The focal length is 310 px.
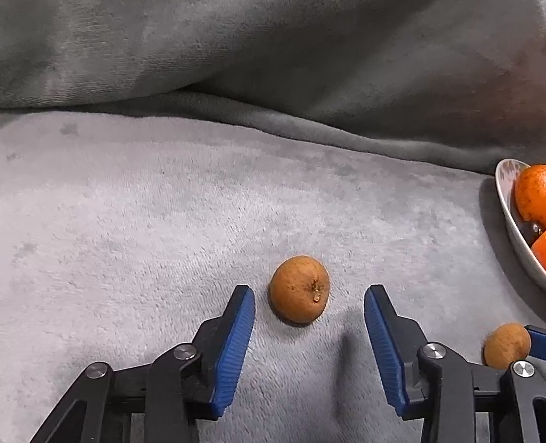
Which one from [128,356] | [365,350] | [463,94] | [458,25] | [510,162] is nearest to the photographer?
[128,356]

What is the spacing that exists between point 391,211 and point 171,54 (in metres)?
0.164

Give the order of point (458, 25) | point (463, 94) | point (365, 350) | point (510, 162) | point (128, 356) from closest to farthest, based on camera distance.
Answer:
point (128, 356), point (365, 350), point (458, 25), point (463, 94), point (510, 162)

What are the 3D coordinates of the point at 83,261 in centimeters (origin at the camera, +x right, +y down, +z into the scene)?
(-8.6, 1.8, 12.0)

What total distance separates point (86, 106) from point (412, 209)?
23.8 cm

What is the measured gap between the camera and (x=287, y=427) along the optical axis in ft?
0.323

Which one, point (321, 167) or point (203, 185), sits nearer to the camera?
point (203, 185)

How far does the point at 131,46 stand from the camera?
14.6 centimetres

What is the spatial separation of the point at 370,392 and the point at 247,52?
19.0 centimetres

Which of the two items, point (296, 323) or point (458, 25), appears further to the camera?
point (458, 25)

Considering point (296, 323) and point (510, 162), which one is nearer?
point (296, 323)

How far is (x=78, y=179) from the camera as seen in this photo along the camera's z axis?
14.4 centimetres

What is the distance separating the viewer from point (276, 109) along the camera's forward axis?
21.5 cm

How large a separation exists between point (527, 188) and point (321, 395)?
0.234 metres

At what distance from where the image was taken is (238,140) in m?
0.191

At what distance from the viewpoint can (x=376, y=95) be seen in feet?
0.657

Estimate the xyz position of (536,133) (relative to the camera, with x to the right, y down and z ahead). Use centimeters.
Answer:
(26.8, -9.1, 22.1)

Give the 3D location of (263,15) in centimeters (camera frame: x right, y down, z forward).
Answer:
(-0.8, -11.0, 13.9)

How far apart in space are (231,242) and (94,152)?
0.101 metres

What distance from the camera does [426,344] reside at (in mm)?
76

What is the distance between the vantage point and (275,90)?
0.661ft

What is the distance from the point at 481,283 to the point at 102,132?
0.260 metres

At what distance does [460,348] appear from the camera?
0.131 meters
